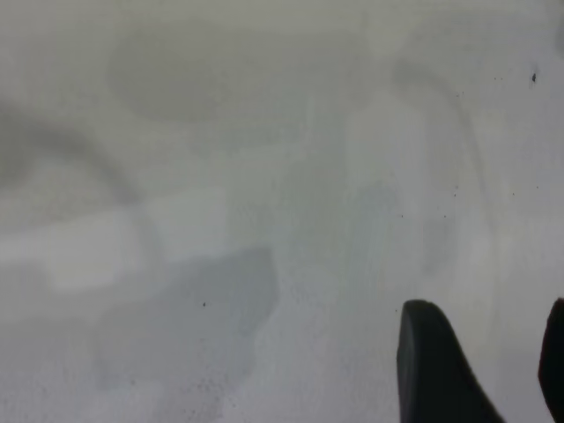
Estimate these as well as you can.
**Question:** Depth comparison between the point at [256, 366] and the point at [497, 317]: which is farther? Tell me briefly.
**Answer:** The point at [497, 317] is further away.

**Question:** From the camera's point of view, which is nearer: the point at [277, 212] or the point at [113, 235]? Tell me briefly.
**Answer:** The point at [113, 235] is closest.

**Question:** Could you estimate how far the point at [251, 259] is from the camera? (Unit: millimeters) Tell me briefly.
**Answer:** I'd estimate 182 millimeters.

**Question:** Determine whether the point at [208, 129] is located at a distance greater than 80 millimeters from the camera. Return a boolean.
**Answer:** True

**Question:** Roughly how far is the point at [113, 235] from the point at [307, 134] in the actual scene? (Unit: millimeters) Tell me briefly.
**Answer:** My estimate is 79 millimeters.

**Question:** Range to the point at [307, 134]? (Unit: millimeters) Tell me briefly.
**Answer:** 194 millimeters from the camera.

